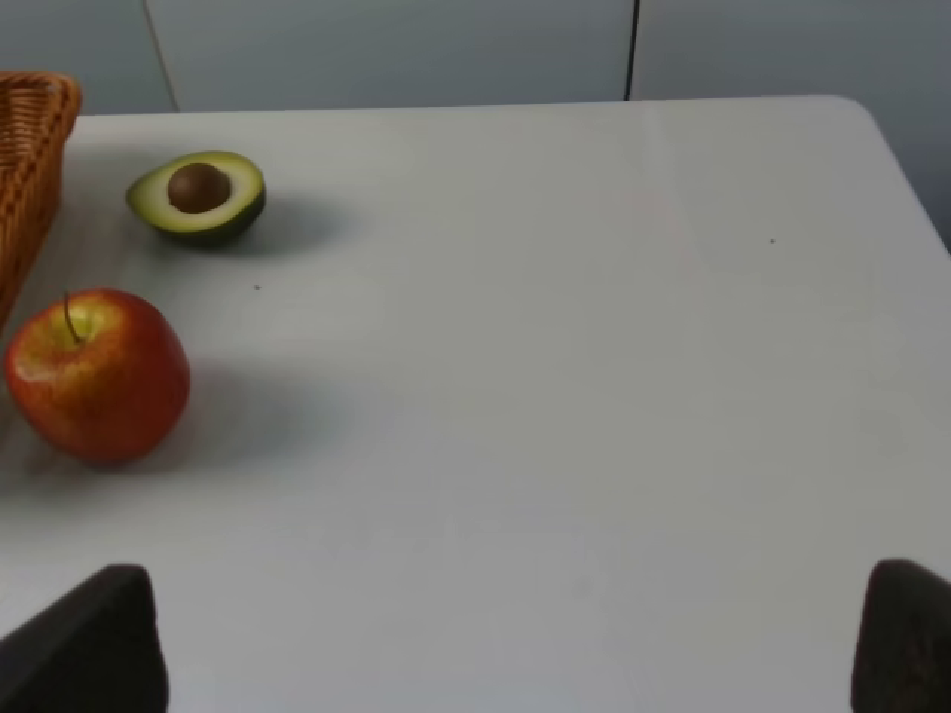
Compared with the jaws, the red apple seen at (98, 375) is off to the left.
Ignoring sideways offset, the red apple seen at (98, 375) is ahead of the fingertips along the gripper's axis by 0.277 meters.
